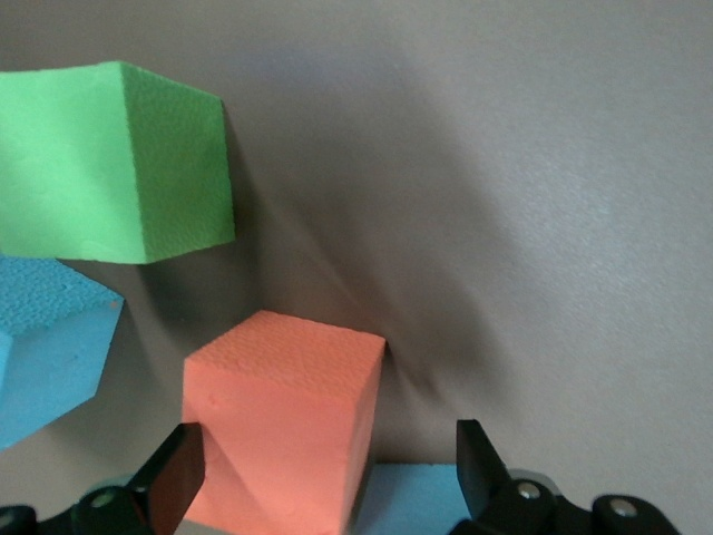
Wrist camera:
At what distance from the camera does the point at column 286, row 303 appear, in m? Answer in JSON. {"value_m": 0.188}
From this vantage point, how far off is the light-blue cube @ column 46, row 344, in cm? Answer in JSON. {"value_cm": 17.2}
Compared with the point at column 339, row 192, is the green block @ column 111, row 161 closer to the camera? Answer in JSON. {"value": true}
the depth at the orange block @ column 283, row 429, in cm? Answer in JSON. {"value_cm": 13.5}
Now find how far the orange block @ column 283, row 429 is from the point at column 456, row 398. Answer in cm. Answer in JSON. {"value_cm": 7.8}
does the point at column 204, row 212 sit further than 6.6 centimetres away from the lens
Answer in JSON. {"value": true}
